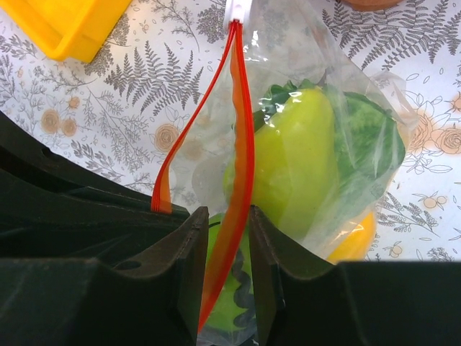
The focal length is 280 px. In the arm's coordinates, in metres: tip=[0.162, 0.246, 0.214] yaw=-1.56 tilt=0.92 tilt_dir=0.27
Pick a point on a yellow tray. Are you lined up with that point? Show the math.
Yellow tray: at (77, 21)
Spot straight below the gripper: (228, 212)
Gap right in the picture ≈ -0.246 m
Gap up in the picture ≈ 0.213 m
Picture right, in the arm's axes = (cos(yaw), sin(yaw)) = (cos(-1.56), sin(-1.56)) = (0.011, -1.000)
Picture up, in the arm's axes = (-sin(yaw), cos(yaw)) = (1.000, 0.011)
Move = gap right * picture right + gap up * picture up = -0.246 * (0.011, -1.000) + 0.213 * (1.000, 0.011) = (0.210, 0.248) m
New position = tip + move = (0.162, 0.246) + (0.210, 0.248) = (0.372, 0.494) m
Distance to move = sqrt(0.210^2 + 0.248^2) = 0.325 m
Lined up (within 0.02 m)? 0.325 >= 0.02, so no
